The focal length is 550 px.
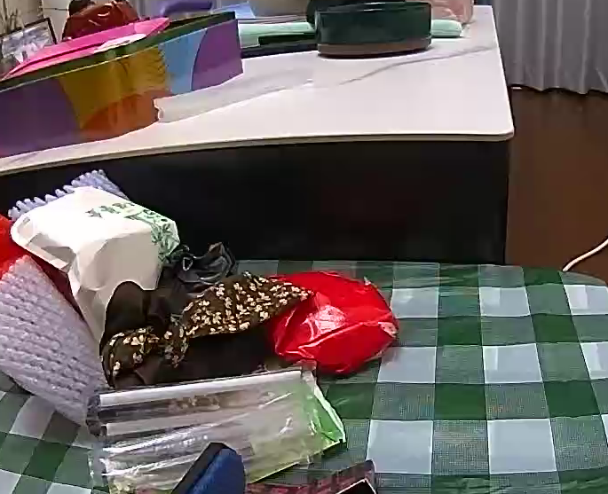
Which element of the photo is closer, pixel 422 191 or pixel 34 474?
pixel 34 474

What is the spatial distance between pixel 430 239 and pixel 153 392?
218 millimetres

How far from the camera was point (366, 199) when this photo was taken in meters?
0.362

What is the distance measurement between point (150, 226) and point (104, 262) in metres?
0.048

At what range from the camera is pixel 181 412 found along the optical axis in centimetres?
22.2

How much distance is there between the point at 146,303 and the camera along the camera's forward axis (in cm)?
25.0

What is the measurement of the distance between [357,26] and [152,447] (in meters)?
0.529

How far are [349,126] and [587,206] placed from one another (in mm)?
937

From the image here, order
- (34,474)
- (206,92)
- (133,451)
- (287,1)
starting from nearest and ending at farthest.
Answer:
(133,451) < (34,474) < (206,92) < (287,1)

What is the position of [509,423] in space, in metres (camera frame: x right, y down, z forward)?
(0.097, 0.086, 0.240)

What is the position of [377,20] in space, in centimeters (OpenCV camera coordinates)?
(7.2, -26.5, 59.8)

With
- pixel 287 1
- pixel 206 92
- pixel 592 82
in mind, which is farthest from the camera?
pixel 592 82

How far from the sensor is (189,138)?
1.292ft

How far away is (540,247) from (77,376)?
891 mm

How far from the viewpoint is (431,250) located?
36.6 centimetres

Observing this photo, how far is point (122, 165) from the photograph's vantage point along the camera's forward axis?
0.406 meters

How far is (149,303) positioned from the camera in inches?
9.92

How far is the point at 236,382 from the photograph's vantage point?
0.231 metres

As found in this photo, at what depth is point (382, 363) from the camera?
11.79 inches

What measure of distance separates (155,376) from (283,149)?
0.180 metres

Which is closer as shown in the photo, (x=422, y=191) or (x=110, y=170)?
(x=422, y=191)

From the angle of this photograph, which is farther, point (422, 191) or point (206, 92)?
point (206, 92)

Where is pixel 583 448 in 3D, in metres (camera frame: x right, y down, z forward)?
(0.126, 0.094, 0.215)
